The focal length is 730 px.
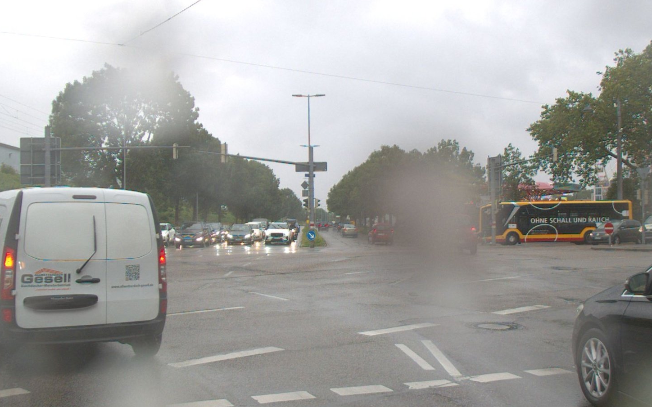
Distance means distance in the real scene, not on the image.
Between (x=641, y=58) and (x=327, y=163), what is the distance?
115 ft

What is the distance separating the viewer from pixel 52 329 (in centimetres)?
666

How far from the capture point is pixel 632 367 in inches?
225

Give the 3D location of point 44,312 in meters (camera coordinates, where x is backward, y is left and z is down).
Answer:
(-6.61, 2.57, 0.95)

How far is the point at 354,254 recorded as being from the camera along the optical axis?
2488cm

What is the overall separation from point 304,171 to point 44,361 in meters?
42.1

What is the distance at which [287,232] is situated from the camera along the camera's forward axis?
5553 centimetres

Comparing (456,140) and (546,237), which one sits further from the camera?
(456,140)

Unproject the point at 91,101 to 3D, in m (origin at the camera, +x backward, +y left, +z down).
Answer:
(-53.80, 17.40, -7.20)

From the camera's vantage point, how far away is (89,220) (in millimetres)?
6863

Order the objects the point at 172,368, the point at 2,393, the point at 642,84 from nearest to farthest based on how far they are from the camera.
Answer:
the point at 2,393
the point at 172,368
the point at 642,84

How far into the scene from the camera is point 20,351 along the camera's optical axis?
21.3 ft

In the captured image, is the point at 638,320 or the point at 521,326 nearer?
the point at 638,320

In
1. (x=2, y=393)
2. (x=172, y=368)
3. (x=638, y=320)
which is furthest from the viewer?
(x=172, y=368)

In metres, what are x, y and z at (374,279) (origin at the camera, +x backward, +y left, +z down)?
(-16.58, -1.10, 1.67)

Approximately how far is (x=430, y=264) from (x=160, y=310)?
46.4ft

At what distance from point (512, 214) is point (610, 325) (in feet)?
169

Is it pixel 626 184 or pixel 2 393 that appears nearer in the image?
pixel 2 393

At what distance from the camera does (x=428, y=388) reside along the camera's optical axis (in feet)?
21.8

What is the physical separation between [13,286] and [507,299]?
9.27 m

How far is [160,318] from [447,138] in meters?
71.7

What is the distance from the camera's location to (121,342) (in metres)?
6.84

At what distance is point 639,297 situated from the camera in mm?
5698
